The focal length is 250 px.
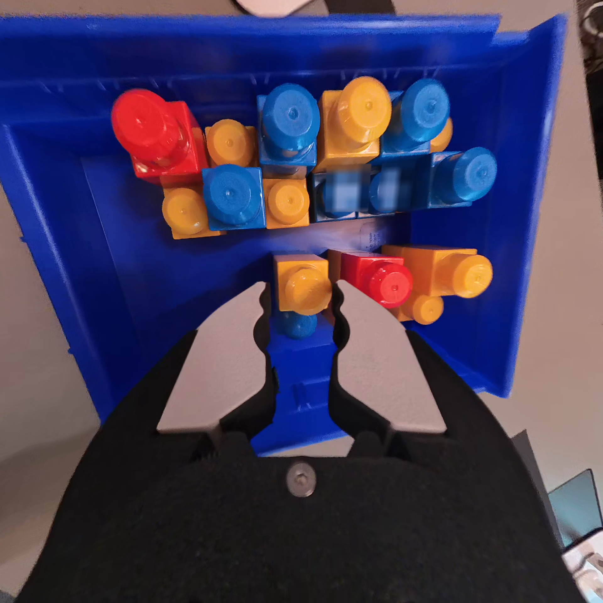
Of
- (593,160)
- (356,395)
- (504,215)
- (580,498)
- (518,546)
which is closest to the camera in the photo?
(518,546)

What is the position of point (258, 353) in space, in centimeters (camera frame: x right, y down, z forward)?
(-1.4, 1.7, 8.3)

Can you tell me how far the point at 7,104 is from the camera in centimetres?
12.1

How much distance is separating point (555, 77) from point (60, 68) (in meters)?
0.225

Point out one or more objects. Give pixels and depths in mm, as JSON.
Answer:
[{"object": "red block", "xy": [382, 277], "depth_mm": 144}, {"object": "blue block", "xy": [296, 324], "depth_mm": 179}, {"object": "yellow block", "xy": [301, 284], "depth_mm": 136}, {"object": "bin", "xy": [49, 228], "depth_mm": 151}]

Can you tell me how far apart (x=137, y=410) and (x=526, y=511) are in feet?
0.291

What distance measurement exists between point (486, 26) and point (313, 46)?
78 mm

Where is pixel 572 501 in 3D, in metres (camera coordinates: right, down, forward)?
(0.465, 0.343, 0.434)

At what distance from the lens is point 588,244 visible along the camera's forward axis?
0.281 metres

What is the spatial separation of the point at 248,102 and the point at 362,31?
0.219 ft

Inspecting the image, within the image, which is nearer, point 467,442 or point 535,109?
point 467,442

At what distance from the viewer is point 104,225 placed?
0.641ft

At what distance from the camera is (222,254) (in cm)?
21.6

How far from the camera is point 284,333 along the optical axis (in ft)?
0.616

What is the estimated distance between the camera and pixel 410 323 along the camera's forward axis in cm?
26.2

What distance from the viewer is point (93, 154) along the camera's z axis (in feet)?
0.586

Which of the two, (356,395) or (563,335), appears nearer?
(356,395)

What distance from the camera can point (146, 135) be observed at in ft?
0.350
